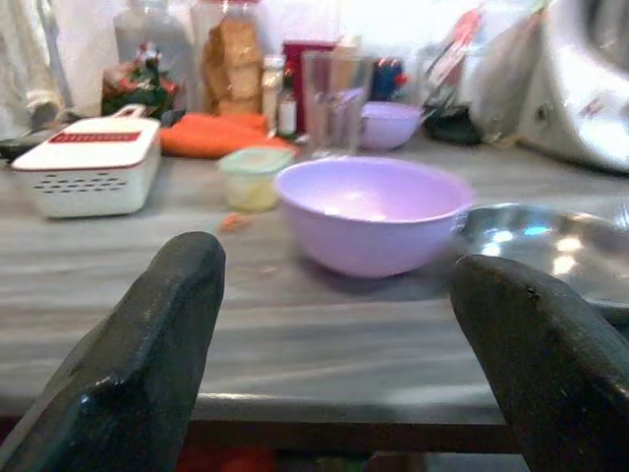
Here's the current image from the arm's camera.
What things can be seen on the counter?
There are purple bowls, a shiny metal bowl, a white basket-like container with a red patch on top, a small lidded tub, a clear glass, an orange cloth-like item, and various jars and bottles.
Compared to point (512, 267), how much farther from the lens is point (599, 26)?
53.0 centimeters
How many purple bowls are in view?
Two purple bowls.
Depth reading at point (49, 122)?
77.0 centimeters
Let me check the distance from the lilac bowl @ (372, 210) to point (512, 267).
26.3 centimeters
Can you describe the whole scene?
A gripper with two dark fingers faces a grey streaked countertop holding bowls and containers. Behind them, jars, bottles and other household items are crowded along a pale wall, with a large white and grey object on the right. The picture is somewhat blurry.
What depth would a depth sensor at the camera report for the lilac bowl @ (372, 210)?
34.8 centimeters
